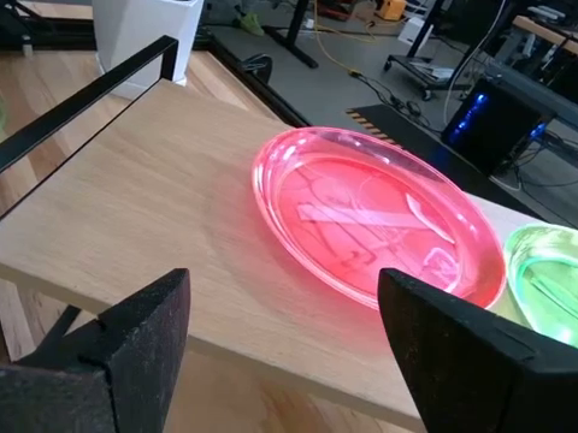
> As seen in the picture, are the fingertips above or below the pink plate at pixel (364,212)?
Below.
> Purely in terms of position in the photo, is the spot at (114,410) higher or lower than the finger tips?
Lower.
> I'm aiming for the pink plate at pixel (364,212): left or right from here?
Right.
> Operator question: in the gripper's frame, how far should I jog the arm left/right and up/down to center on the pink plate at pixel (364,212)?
5.6 cm to the right, 2.6 cm down.
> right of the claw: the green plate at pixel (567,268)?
Yep.
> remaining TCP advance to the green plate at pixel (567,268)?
12.7 cm.
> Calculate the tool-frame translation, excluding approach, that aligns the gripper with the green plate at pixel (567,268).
19.0 cm to the right, 6.3 cm down.
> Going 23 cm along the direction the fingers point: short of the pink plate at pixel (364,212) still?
Nope.
